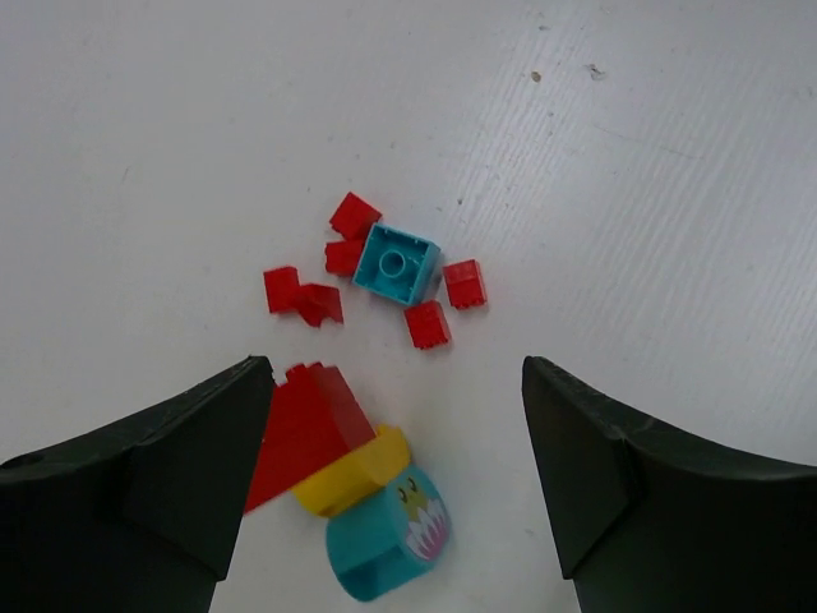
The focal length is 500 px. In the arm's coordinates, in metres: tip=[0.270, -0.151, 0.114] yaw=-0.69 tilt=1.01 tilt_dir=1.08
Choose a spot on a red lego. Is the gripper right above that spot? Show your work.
Red lego: at (427, 322)
Going straight down, the gripper lands at: (463, 364)
Offset right in the picture: about -0.015 m
Offset up in the picture: about 0.019 m
Picture right, in the arm's axes = (cos(yaw), sin(yaw)) = (cos(-0.69), sin(-0.69)) = (0.771, -0.637)
Picture up, in the arm's axes = (-sin(yaw), cos(yaw)) = (0.637, 0.771)
Move = offset right * picture right + offset up * picture up = -0.015 * (0.771, -0.637) + 0.019 * (0.637, 0.771) = (0.001, 0.024) m
Goal = tip + move = (0.270, -0.151) + (0.001, 0.024) = (0.271, -0.127) m
Length of the move = sqrt(0.001^2 + 0.024^2) = 0.024 m
Lined up (within 0.02 m)? 0.024 >= 0.02, so no
